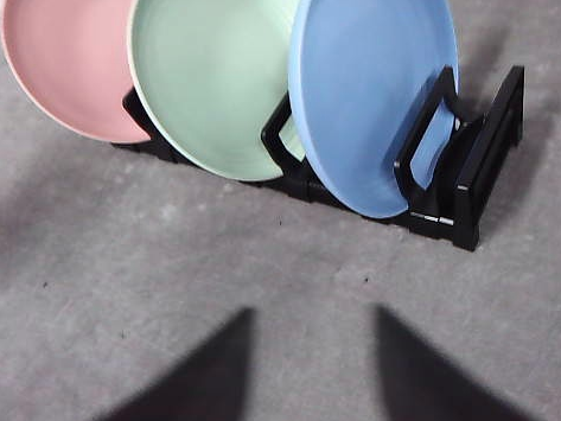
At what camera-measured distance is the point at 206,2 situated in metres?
0.46

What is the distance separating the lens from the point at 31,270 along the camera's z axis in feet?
1.72

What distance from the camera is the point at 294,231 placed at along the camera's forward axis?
45.3 centimetres

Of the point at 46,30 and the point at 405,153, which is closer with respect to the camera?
the point at 405,153

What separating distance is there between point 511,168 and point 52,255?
42.3cm

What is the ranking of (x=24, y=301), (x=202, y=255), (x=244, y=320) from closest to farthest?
(x=244, y=320) < (x=202, y=255) < (x=24, y=301)

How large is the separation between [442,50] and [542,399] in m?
0.27

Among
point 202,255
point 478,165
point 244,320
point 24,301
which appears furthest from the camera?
point 24,301

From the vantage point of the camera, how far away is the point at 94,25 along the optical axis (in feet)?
1.77

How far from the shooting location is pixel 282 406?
0.37 m

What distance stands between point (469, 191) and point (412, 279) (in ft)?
0.28

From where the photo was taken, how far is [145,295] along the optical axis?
46.1 centimetres

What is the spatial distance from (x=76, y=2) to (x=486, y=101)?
40.5 cm

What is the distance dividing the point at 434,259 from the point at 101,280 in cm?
29.0

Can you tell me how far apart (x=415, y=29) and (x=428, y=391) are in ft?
1.24

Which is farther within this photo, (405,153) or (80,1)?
(80,1)

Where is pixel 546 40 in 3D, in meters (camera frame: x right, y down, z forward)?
(0.248, -0.159, 0.485)

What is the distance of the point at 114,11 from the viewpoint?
54.7 cm

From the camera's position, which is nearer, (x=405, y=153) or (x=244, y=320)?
(x=405, y=153)

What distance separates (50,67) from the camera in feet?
1.70

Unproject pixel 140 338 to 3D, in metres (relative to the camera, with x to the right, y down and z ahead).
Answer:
(-0.111, 0.102, 0.438)

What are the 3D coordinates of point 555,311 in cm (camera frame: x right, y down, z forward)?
(18.3, 6.7, 35.0)

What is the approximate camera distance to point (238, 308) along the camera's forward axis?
426 millimetres
